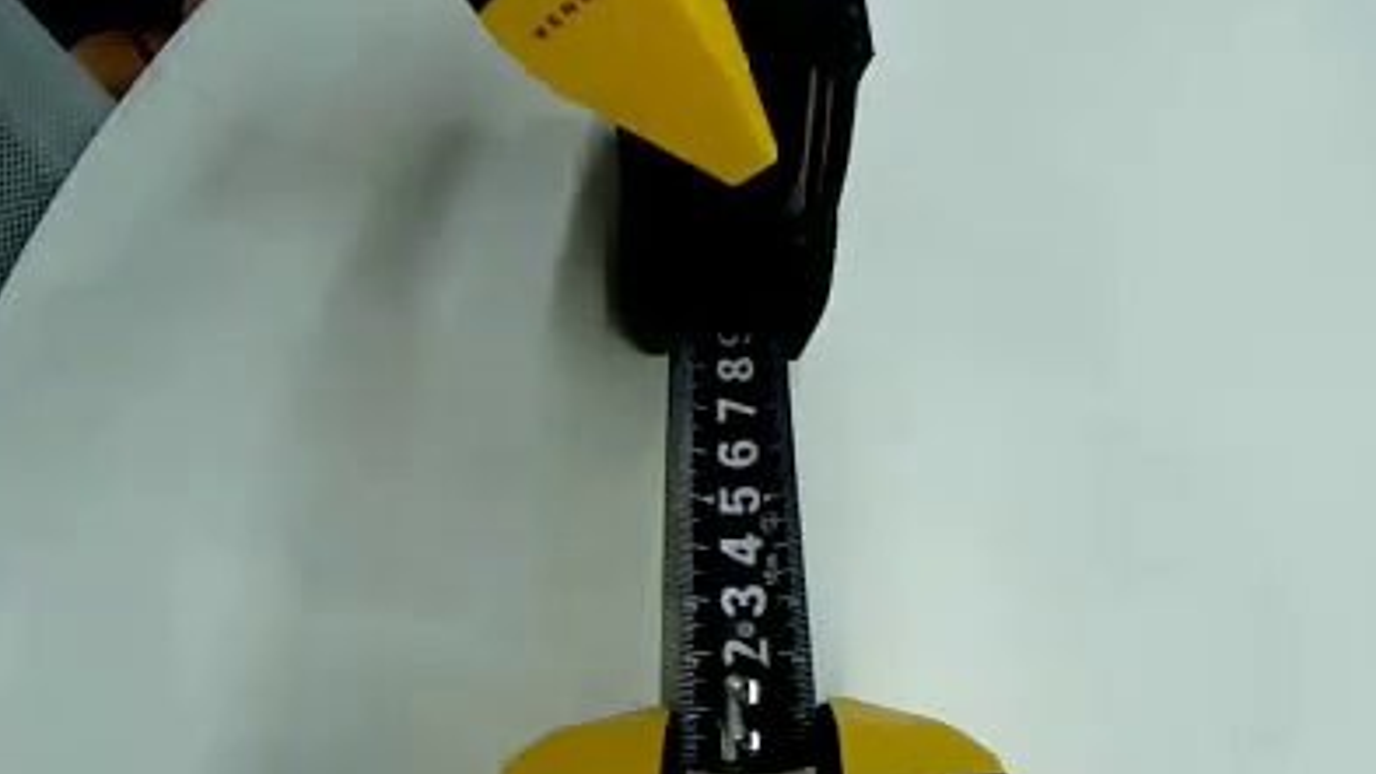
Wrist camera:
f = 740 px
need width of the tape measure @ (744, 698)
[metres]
I'd say 0.023 m.
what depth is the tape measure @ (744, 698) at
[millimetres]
Roughly 114 mm from the viewpoint.
